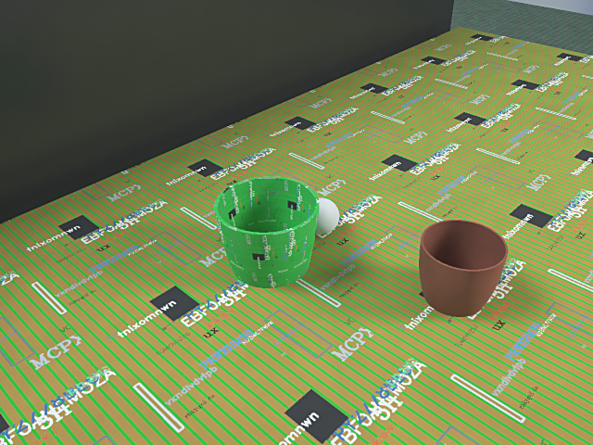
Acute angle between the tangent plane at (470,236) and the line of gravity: 3 degrees
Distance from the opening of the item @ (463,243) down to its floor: 0.06 meters
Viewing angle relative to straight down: 55 degrees
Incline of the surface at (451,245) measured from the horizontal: 84 degrees
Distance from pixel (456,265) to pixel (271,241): 0.20 meters
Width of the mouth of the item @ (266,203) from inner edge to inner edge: 0.10 meters
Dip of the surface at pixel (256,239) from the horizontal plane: 87 degrees
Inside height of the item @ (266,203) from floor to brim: 0.07 meters
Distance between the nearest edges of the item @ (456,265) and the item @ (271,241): 0.11 meters
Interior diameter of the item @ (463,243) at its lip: 0.08 meters
